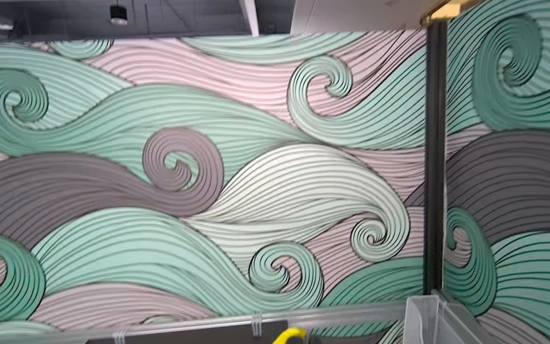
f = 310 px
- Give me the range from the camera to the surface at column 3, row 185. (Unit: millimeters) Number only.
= 642
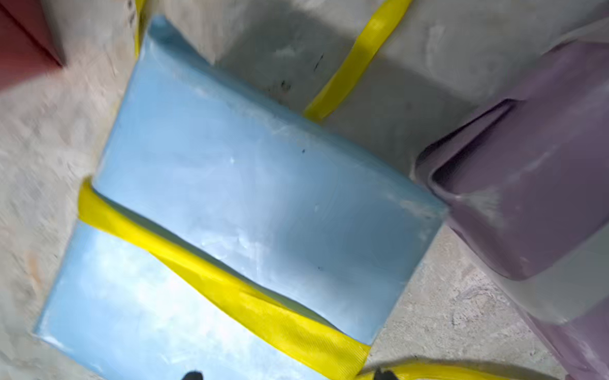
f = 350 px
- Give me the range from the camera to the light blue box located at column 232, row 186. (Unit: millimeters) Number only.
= 133
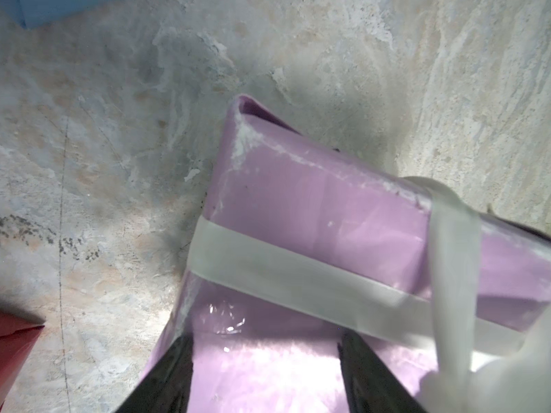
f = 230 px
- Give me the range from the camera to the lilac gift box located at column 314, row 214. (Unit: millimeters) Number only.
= 86
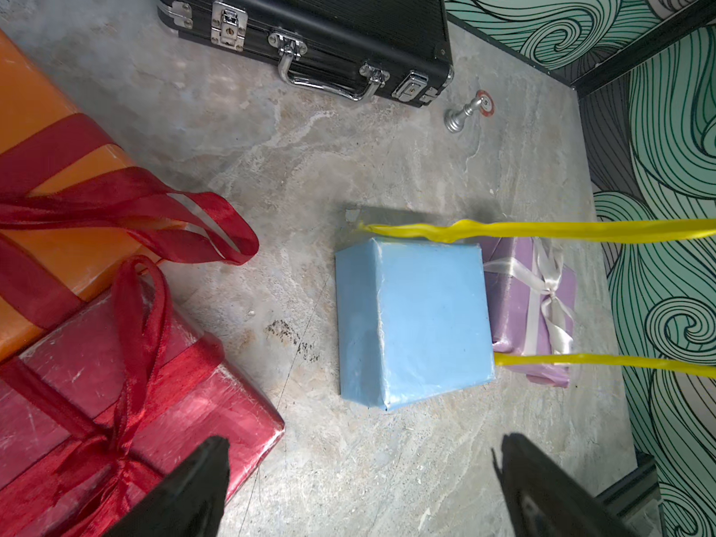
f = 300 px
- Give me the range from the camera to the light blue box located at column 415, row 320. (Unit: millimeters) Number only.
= 256
